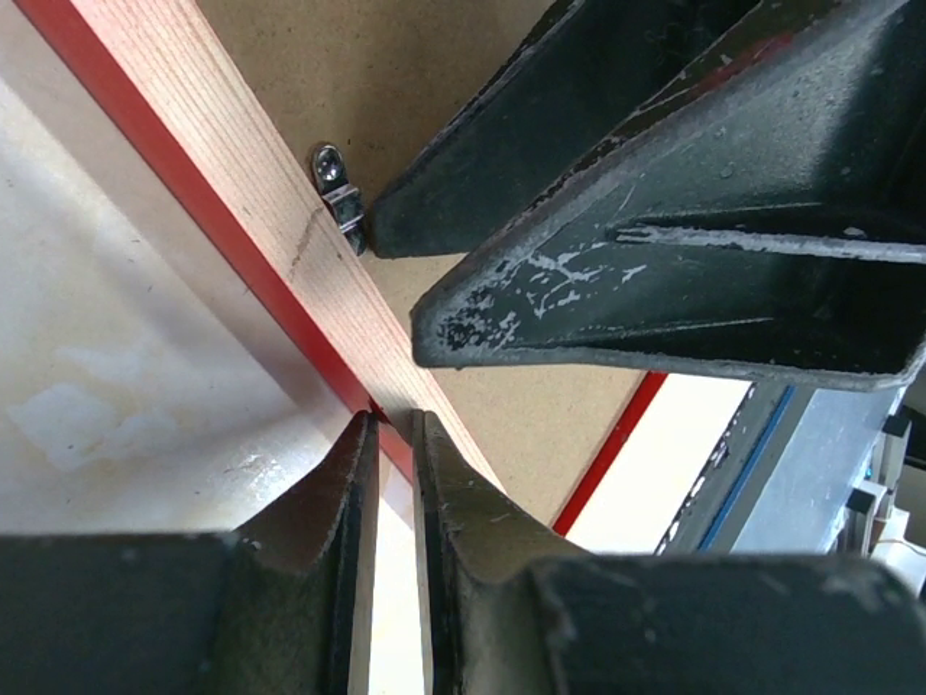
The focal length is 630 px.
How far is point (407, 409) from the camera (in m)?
0.15
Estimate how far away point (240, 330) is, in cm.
13.5
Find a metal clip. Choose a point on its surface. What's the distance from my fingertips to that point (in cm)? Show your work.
Where the fingertips would meet: pixel (395, 429), depth ≈ 14.9 cm
Metal clip: pixel (340, 194), depth ≈ 13.0 cm
Ahead = object depth - fingertip depth = 13.0 - 14.9 = -1.9 cm
Right of the fingertips ≈ -1.1 cm
Down from the fingertips ≈ -5.1 cm
Distance = sqrt(ahead^2 + right^2 + down^2) = sqrt((-1.9)^2 + (-1.1)^2 + (-5.1)^2) = 5.6 cm
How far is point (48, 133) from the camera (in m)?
0.10
